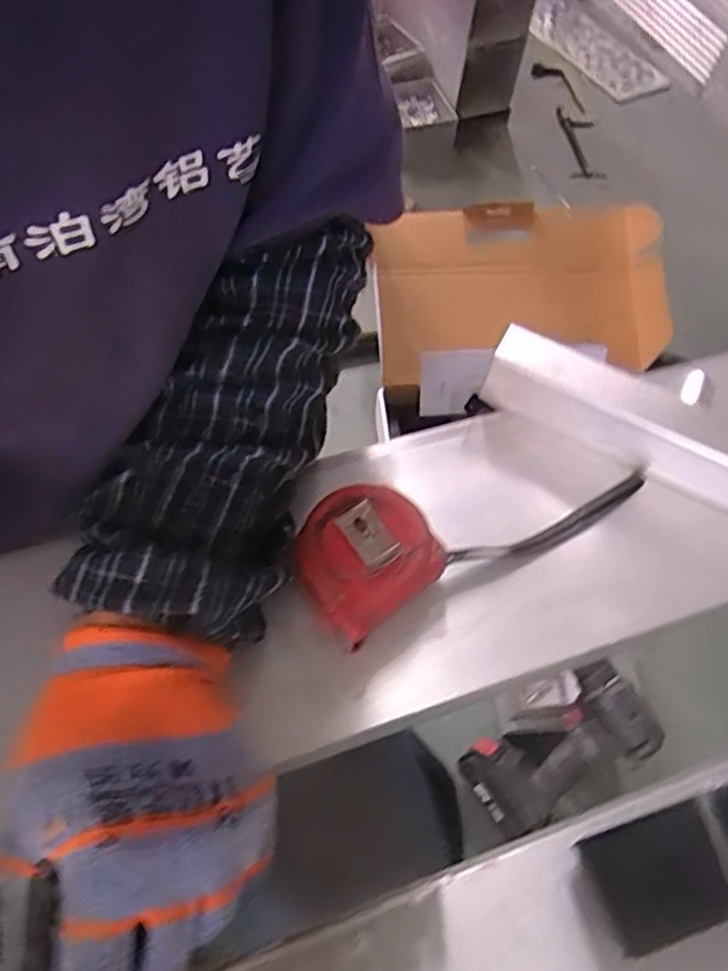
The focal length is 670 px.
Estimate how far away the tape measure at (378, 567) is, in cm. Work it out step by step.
Edges: (311, 605), (420, 510)
Physical size ≈ 7.5 cm
Size in pixels = √((420 - 311)² + (605 - 510)²) = 145 px
Depth = focal length · physical size / size in pixels = 670 · 7.5 / 145 = 34.7 cm
